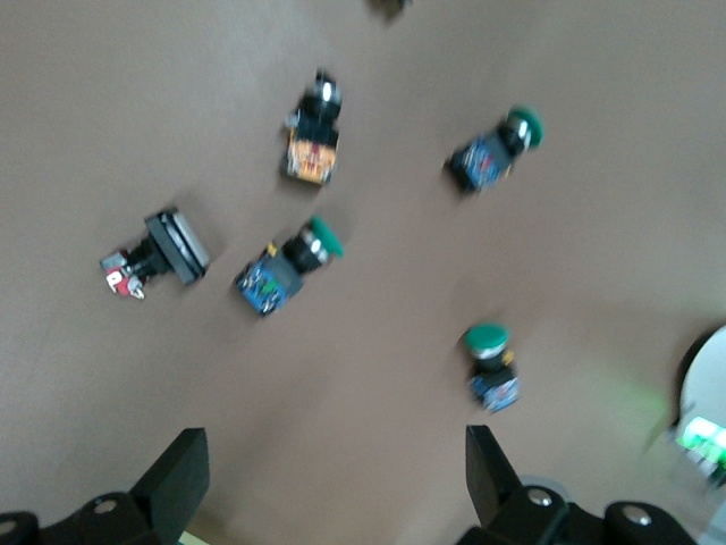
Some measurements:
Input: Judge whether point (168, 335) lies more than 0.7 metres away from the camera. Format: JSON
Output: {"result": false}
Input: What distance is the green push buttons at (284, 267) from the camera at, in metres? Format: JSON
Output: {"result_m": 0.31}
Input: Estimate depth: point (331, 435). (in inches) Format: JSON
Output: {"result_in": 15}
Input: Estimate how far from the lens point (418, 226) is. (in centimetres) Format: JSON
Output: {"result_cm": 37}
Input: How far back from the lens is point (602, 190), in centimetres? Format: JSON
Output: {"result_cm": 44}
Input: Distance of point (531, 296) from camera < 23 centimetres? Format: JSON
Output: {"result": false}
